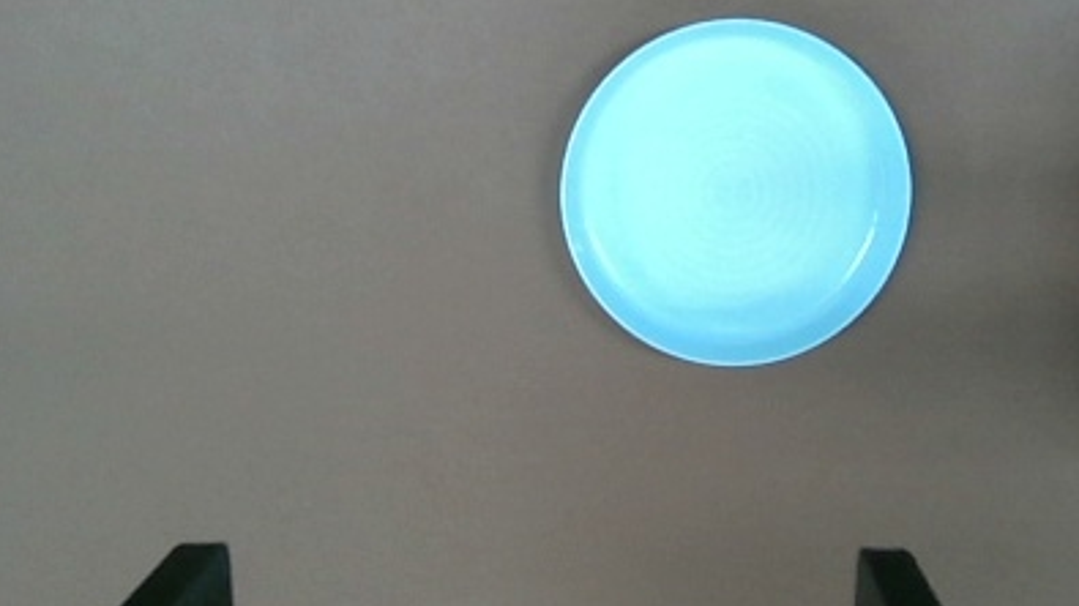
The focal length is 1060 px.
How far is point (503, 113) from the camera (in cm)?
57.8
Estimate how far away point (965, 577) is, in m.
0.604
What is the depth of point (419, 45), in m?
0.574
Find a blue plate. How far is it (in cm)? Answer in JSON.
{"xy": [736, 195], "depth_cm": 57.6}
